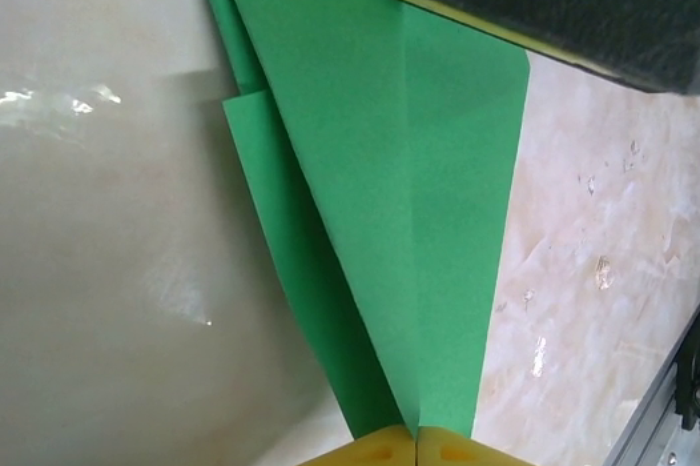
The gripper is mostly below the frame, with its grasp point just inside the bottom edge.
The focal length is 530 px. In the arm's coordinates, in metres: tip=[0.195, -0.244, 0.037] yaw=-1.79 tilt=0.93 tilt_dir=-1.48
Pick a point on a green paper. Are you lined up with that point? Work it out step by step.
Green paper: at (297, 240)
Spot straight below the gripper: (324, 410)
Offset right in the image ≈ -0.011 m
Offset up in the image ≈ 0.037 m
Image right, in the arm's axes = (cos(yaw), sin(yaw)) = (cos(-1.79), sin(-1.79)) = (-0.217, -0.976)
Image up, in the arm's axes = (-sin(yaw), cos(yaw)) = (0.976, -0.217)
Move = offset right × image right + offset up × image up = -0.011 × (-0.217, -0.976) + 0.037 × (0.976, -0.217) = (0.038, 0.003) m
Target = tip + move = (0.195, -0.244) + (0.038, 0.003) = (0.233, -0.241) m
Distance to move = √(0.038² + 0.003²) = 0.038 m
Lined up (within 0.02 m)? 0.038 ≥ 0.02, so no
